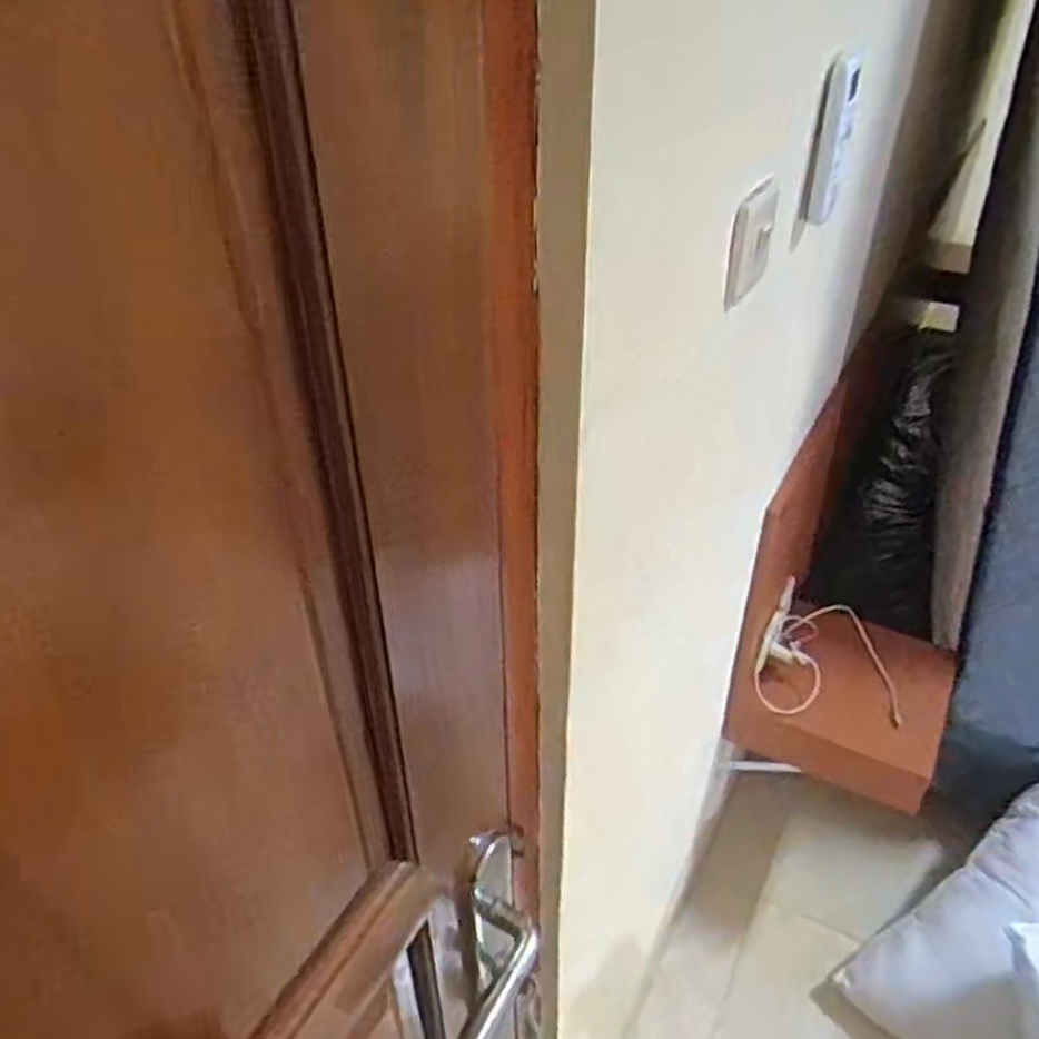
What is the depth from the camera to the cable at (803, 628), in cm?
145.1
